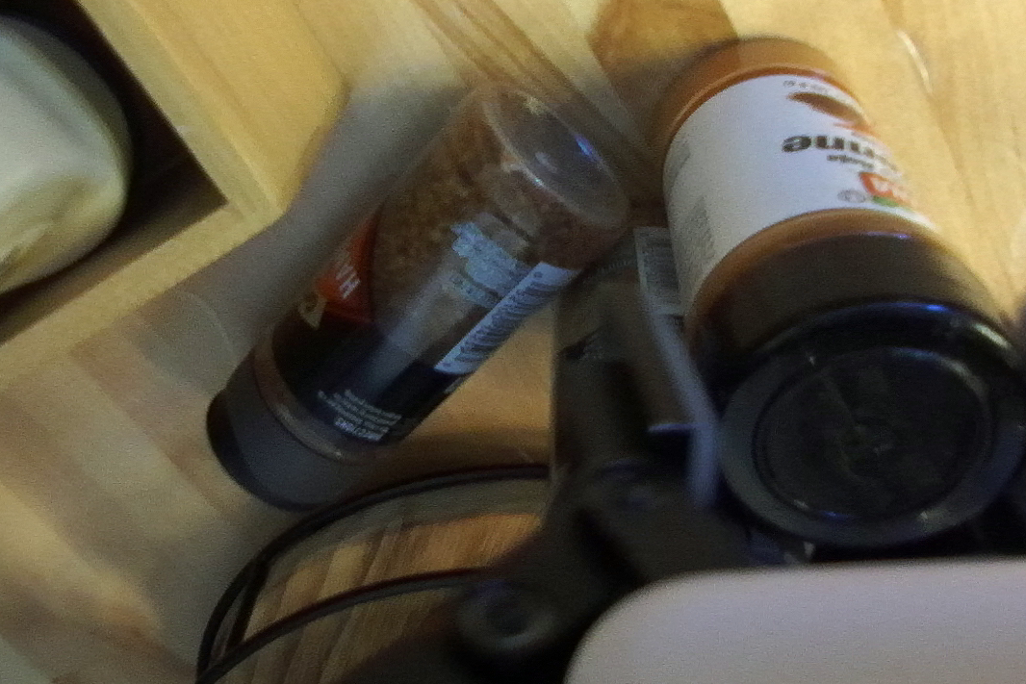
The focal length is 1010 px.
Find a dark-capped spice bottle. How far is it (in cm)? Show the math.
Pixel: (432, 301)
Edges: (349, 241), (488, 358)
Apparent span = √((488 - 349)² + (358 - 241)²) = 182 px
Physical span ≈ 4.0 cm
Depth = focal length × physical span / apparent span = 1010 × 4.0 / 182 = 22.2 cm
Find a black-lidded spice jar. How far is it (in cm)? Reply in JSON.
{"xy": [787, 178], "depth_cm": 16.2}
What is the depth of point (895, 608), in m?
0.078
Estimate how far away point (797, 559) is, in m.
0.153
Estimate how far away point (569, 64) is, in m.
0.226
